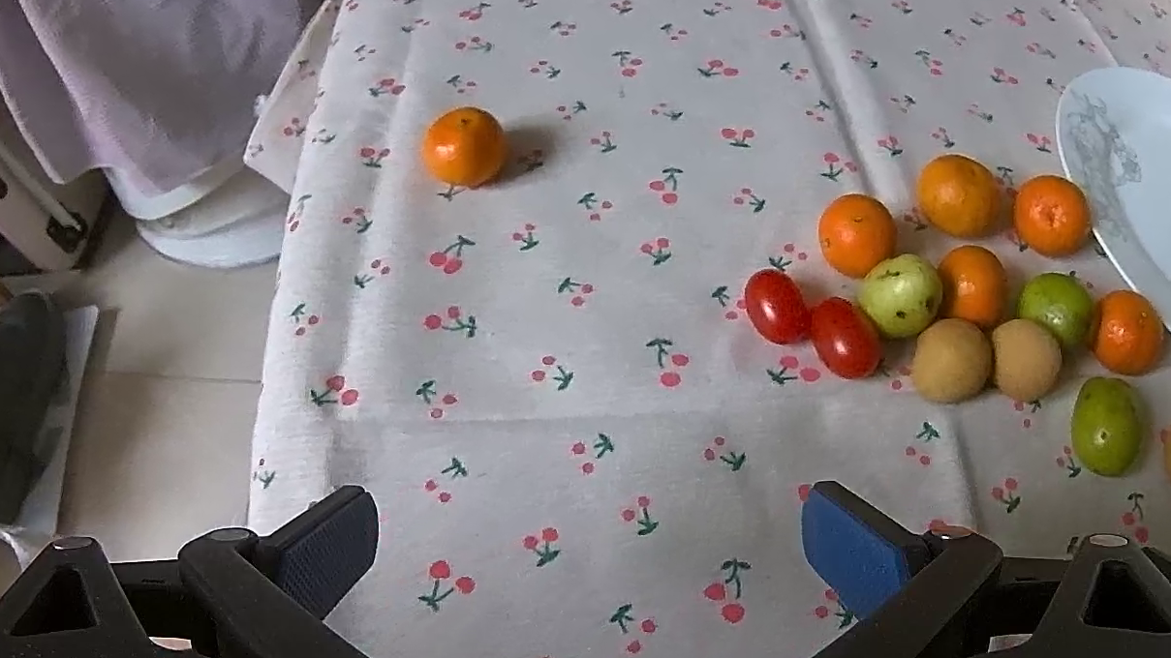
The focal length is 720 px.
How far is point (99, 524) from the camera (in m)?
0.544
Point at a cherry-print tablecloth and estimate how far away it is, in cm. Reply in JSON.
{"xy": [591, 270], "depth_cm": 26.4}
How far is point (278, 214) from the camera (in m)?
0.659
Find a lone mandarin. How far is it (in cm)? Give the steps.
Position in the image: (462, 147)
Edges: (422, 162), (506, 135)
Apparent size = √((506 − 422)² + (162 − 135)²) = 88 px
Real size ≈ 3.5 cm
Distance = focal length × real size ÷ apparent size = 720 × 3.5 ÷ 88 = 28.6 cm
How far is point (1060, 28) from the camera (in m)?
0.343
